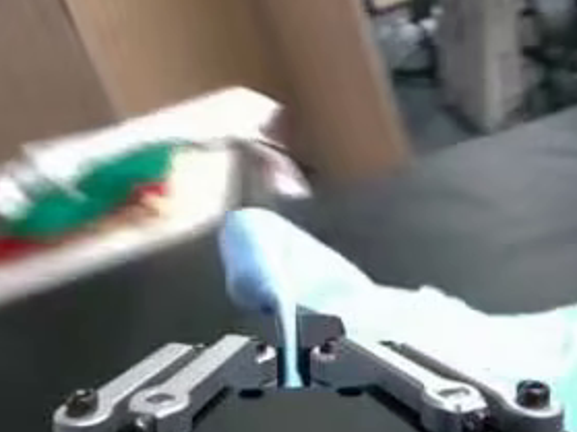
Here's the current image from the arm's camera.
From the camera's viewpoint, is pixel 344,63 closer in than pixel 385,395? -> Nope.
What's the z-distance of pixel 220,261 from the camera (centimetres)? -> About 56.1 cm.
Depth order question: does pixel 176,265 come after pixel 278,79 going away from the camera? -> Nope.
